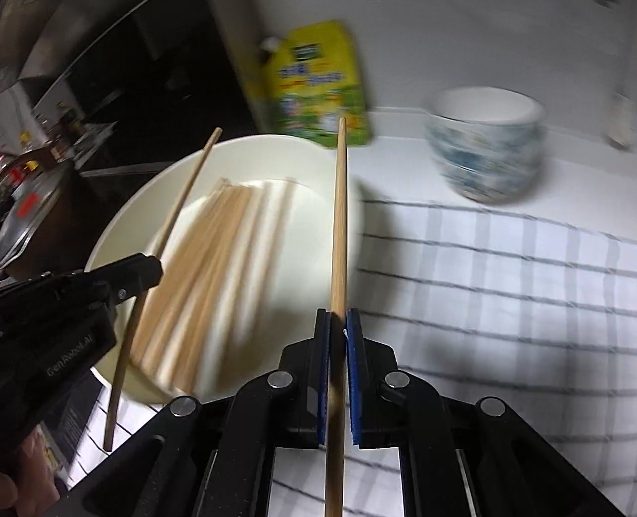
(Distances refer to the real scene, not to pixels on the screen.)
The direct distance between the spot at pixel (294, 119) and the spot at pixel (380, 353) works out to 379 millimetres.
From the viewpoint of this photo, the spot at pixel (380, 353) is 95 millimetres away.
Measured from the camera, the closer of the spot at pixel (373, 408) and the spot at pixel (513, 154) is the spot at pixel (373, 408).
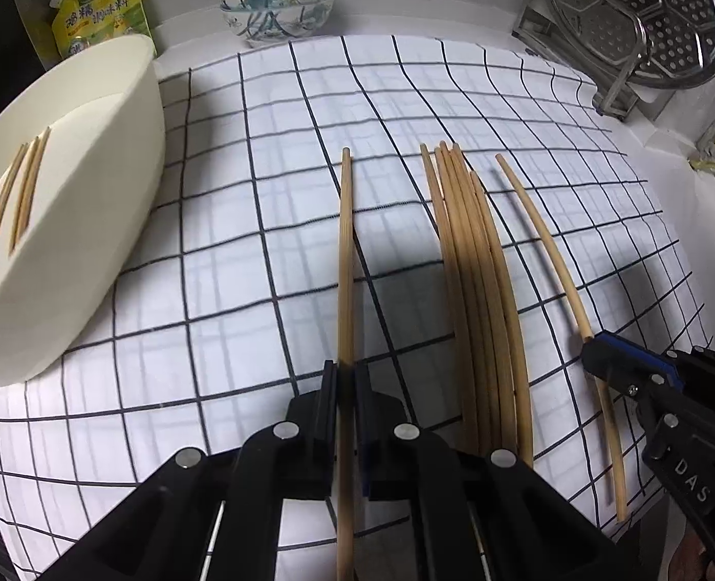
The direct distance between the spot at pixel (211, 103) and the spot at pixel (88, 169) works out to 156 millimetres.
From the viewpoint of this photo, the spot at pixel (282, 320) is 144 millimetres away.
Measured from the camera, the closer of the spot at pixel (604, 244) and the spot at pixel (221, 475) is the spot at pixel (221, 475).
